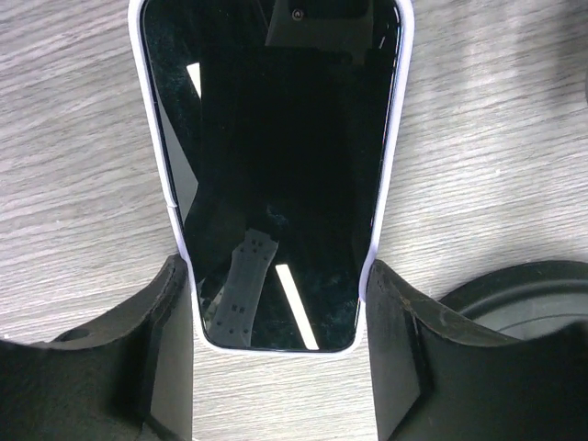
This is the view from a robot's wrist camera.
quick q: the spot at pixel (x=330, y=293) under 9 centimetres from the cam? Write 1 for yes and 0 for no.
0
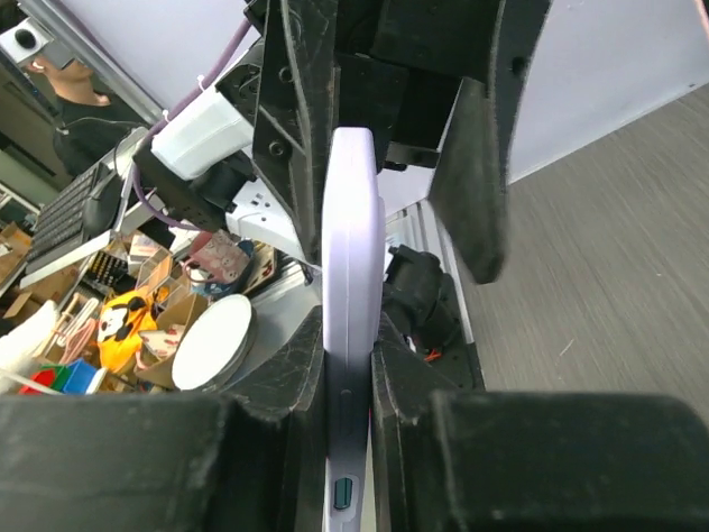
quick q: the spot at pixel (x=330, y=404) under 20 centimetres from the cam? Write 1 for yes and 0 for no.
1
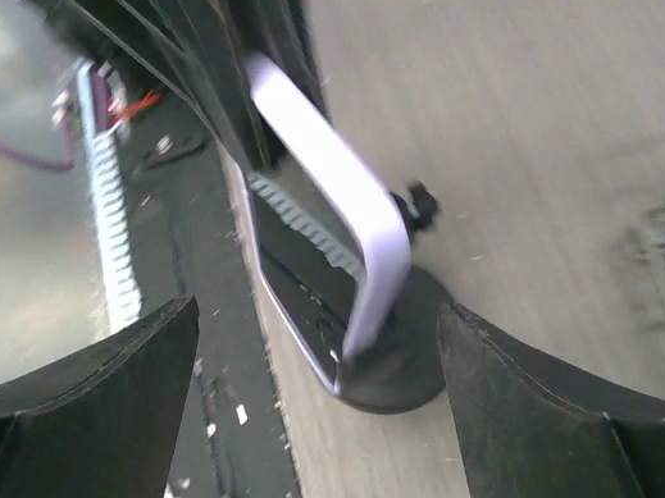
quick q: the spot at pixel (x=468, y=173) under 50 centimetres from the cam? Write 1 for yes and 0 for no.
1
